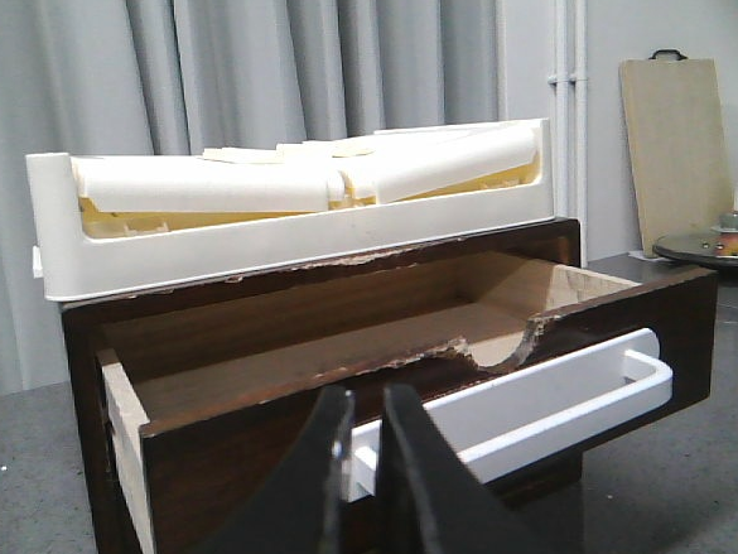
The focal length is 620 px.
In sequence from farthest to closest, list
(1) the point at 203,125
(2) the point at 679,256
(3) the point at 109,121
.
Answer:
(2) the point at 679,256 > (1) the point at 203,125 > (3) the point at 109,121

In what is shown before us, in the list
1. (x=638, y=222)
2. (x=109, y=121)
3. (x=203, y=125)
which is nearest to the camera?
(x=109, y=121)

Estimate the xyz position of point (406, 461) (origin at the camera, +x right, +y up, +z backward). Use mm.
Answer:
(5, -25, -86)

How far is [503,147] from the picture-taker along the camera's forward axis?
41.7 centimetres

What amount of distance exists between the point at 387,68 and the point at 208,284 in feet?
2.381

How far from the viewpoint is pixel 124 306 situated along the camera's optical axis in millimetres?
309

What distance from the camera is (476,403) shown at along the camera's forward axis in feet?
0.895

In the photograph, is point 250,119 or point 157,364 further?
point 250,119

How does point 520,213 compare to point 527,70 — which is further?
point 527,70

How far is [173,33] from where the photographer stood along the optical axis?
786 mm

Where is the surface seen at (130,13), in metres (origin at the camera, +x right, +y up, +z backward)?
(-0.295, 0.326, -0.764)

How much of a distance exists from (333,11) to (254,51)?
0.135 meters

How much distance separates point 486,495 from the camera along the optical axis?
7.9 cm

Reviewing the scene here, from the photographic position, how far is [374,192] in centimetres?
37.7

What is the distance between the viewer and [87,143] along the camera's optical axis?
0.749 meters

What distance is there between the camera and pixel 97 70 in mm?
741

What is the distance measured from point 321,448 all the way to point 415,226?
1.018 ft

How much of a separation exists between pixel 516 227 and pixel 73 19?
1.957ft

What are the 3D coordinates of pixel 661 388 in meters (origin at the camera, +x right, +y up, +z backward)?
(0.133, -0.050, -0.288)

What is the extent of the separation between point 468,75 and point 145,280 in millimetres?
843

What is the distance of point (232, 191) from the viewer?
0.336 m

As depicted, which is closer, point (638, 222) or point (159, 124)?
point (159, 124)

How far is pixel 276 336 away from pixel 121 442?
203 mm
